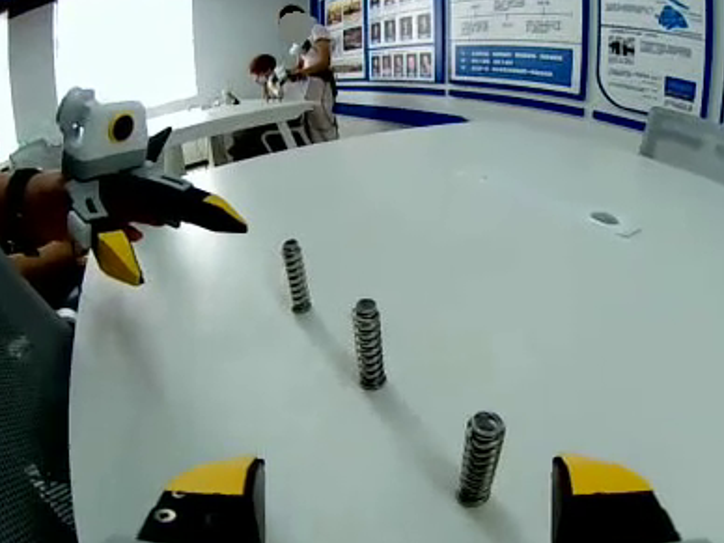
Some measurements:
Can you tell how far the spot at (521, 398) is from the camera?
0.210 metres
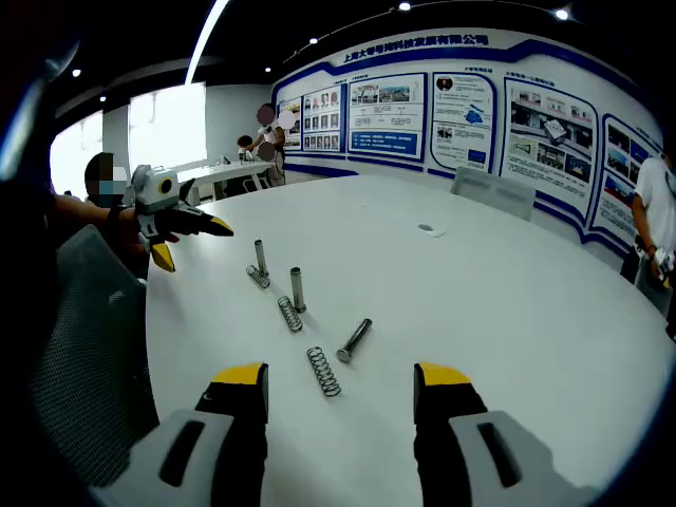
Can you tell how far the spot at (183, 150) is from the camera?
3.078 metres
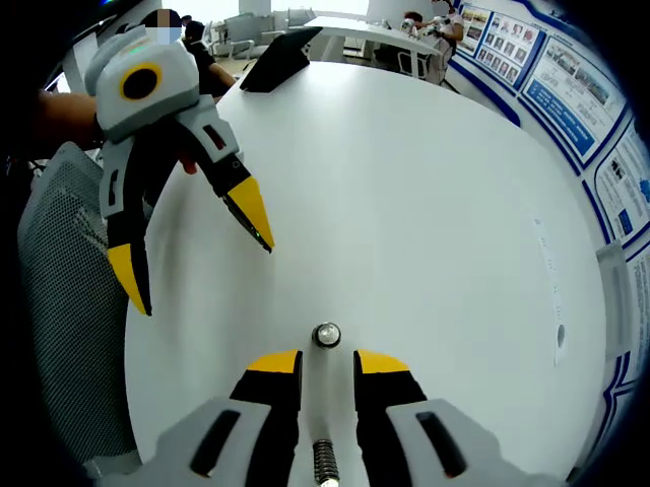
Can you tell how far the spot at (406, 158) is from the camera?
0.254 metres
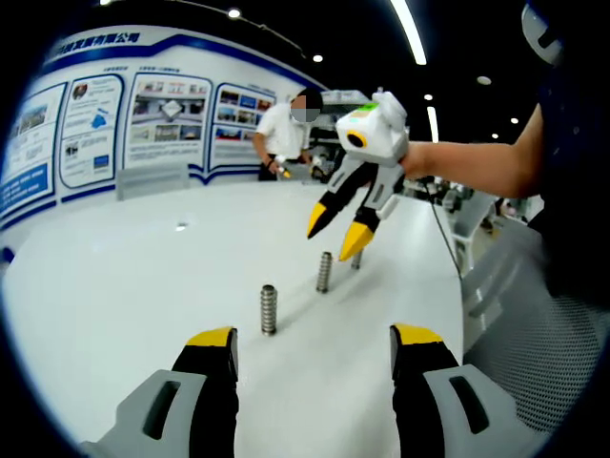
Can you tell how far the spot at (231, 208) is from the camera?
0.616 metres
